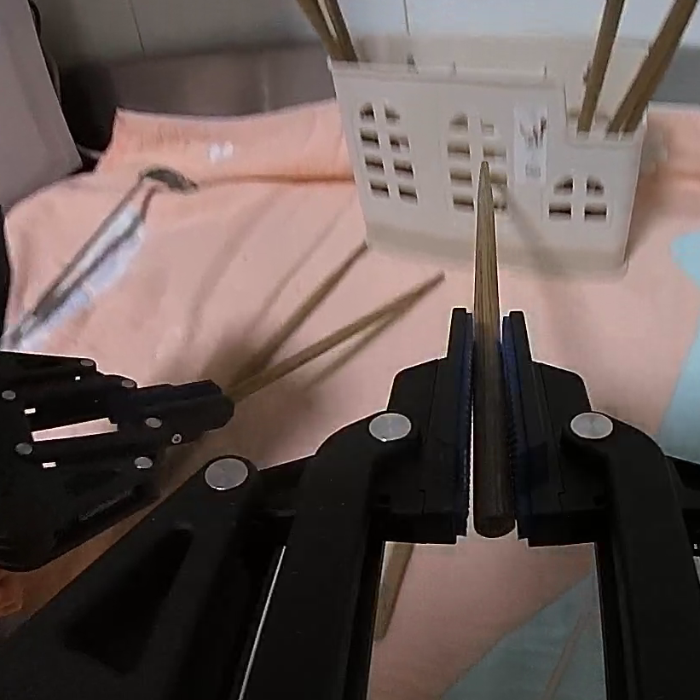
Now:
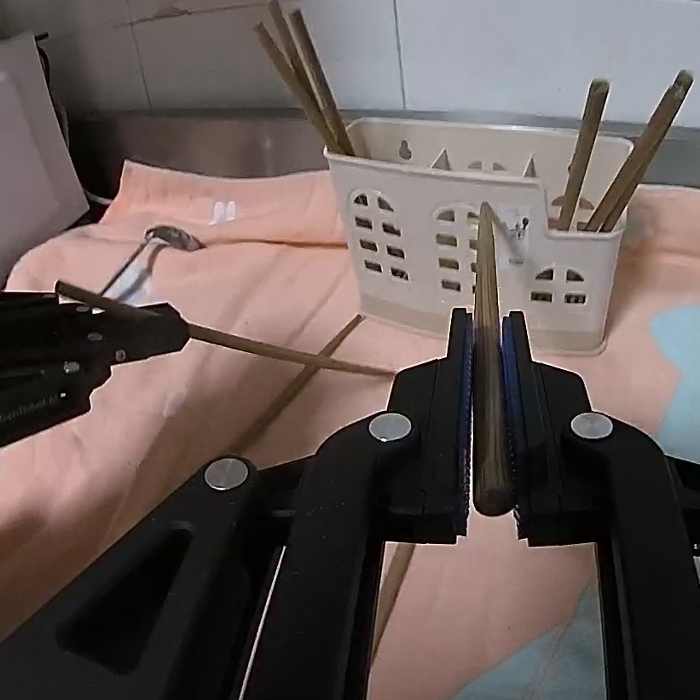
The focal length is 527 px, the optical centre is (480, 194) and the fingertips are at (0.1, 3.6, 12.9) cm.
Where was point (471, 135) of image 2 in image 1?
[482, 46]
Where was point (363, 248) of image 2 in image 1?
[369, 168]
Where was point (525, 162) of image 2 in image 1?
[539, 70]
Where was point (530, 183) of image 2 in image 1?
[547, 85]
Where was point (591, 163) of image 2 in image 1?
[607, 71]
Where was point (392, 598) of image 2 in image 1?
[397, 583]
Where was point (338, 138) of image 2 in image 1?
[340, 47]
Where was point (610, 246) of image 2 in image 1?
[631, 154]
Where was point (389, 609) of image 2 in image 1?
[395, 594]
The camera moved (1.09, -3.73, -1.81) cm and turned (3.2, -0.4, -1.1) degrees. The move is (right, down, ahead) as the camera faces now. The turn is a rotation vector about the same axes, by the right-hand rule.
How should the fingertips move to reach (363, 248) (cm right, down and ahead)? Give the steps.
In image 1: (369, 168)
Lens distortion: small
Without the rotation = (369, 168) rotated by (-3.2, 0.4, 1.1) degrees = (373, 195)
Disparity in y = 195 - 248 = -53 px
Pixels from centre = 195 - 194 = 1 px
Depth = (focal length × move down - pixels from centre × move ahead) / disparity = (527 × (-3.73) - 1 × (-1.81)) / (-53) = (-1965.71 - (-1.81)) / (-53) = -1963.9 / (-53) = 37.1 cm
Right of the camera ≈ -8.4 cm
Down from the camera ≈ 3.9 cm
From the fingertips = (right, down, depth) - fingertips = (-8.4, 3.9, 37.1) - (0.1, 3.6, 12.9) = (-8.5, 0.3, 24.2) cm
Between the fingers? no
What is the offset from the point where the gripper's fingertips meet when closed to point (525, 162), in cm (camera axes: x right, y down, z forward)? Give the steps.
In image 1: (539, 70)
Lens distortion: small
Without the rotation = (539, 70) rotated by (-3.2, 0.4, 1.1) degrees = (544, 102)
Disparity in y = 102 - 162 = -60 px
Pixels from centre = 102 - 194 = -92 px
Depth = (focal length × move down - pixels from centre × move ahead) / disparity = (527 × (-3.73) - (-92) × (-1.81)) / (-60) = (-1965.71 - 166.52) / (-60) = -2132.23 / (-60) = 35.5 cm
Right of the camera = (x - centre x) × depth / focal length = (525 - 480) × 35.5 / 527 = 3.0 cm
Down from the camera = (y - centre y) × depth / focal length = (162 - 194) × 35.5 / 527 = -2.2 cm
From the fingertips = (right, down, depth) - fingertips = (3.0, -2.2, 35.5) - (0.1, 3.6, 12.9) = (2.9, -5.8, 22.6) cm
Between the fingers? no
